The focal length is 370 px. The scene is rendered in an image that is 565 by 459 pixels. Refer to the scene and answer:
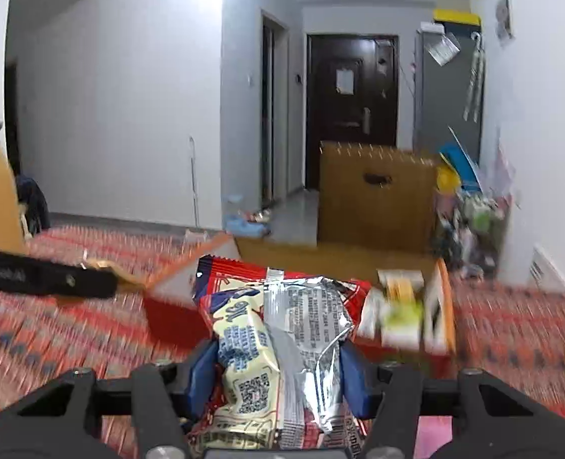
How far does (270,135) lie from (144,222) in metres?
1.62

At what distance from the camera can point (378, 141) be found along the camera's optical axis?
14.877 ft

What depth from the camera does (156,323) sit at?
39.5 centimetres

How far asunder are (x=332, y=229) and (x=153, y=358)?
0.91 metres

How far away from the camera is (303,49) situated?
14.530ft

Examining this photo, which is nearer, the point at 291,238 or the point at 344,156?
the point at 344,156

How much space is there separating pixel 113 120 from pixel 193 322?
3.27 metres

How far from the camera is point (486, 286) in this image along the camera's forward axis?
1.834 feet

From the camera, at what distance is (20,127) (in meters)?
3.55

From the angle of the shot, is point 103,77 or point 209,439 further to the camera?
point 103,77

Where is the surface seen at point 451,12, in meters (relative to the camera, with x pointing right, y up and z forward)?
(1.402, 1.841, 2.511)

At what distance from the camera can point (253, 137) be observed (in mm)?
3441

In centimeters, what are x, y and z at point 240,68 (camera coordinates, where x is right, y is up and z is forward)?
(-35.3, 139.3, 299.1)

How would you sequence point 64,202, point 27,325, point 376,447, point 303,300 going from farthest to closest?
point 64,202
point 27,325
point 303,300
point 376,447

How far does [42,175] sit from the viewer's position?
3.59m

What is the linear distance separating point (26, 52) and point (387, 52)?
4.35m

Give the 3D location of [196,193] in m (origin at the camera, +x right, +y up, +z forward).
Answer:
(-0.699, 0.303, 3.004)

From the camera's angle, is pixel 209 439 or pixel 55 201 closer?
pixel 209 439

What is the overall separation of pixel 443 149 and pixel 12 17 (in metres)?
4.98

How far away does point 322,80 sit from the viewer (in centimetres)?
451.8

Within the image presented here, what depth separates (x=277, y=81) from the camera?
3.93 m

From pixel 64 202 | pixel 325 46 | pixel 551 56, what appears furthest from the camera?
pixel 325 46

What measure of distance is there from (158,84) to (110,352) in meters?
2.92
